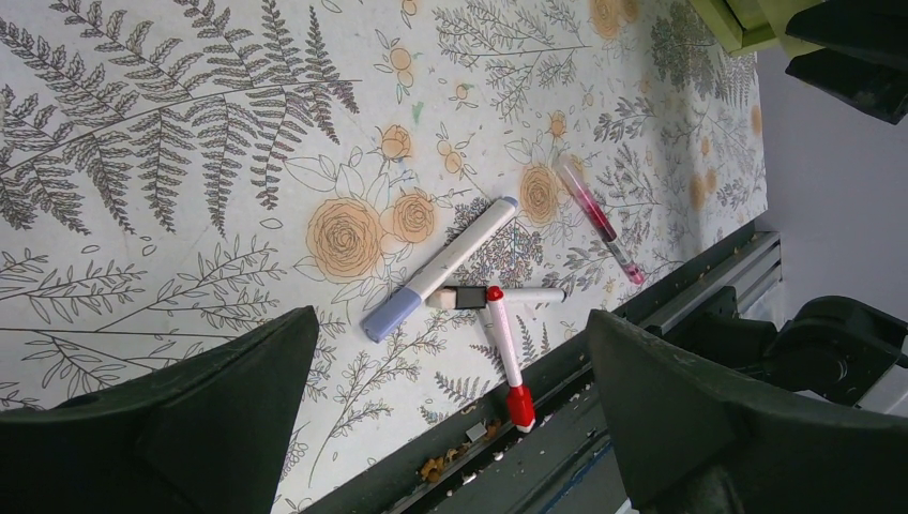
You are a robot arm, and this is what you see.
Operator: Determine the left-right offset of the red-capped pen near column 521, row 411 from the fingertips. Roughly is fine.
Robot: right by 4 centimetres
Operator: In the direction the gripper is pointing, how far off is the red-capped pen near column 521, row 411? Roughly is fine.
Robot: 4 centimetres
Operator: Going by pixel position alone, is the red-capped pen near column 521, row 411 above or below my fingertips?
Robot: below
